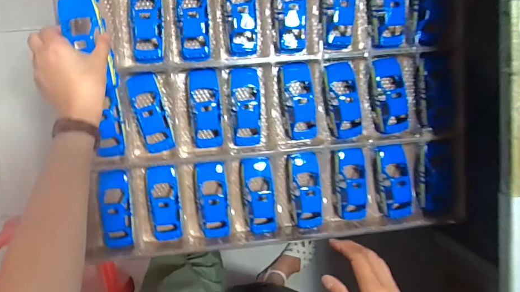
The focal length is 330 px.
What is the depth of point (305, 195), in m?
0.562
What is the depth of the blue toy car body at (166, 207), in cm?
55.1
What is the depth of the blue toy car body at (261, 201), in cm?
56.5
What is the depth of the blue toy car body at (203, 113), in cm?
54.8
